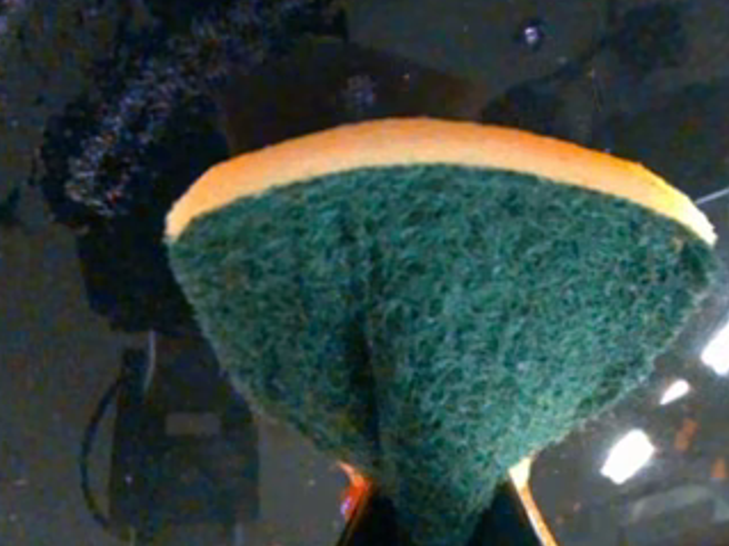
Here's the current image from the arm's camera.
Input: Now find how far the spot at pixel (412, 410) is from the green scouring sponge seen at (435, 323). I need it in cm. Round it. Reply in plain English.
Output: Approximately 1 centimetre.
